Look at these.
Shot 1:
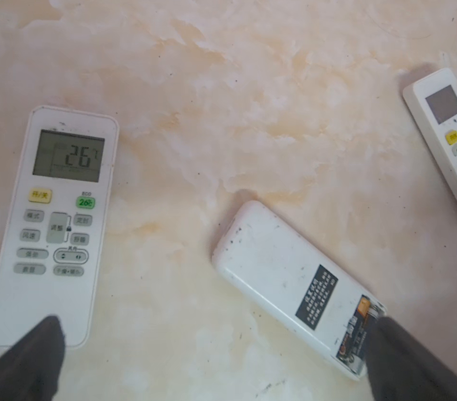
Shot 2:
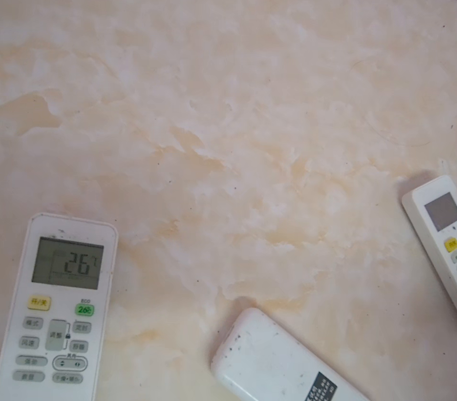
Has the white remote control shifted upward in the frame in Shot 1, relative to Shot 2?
Yes.
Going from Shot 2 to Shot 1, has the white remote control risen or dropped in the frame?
Risen.
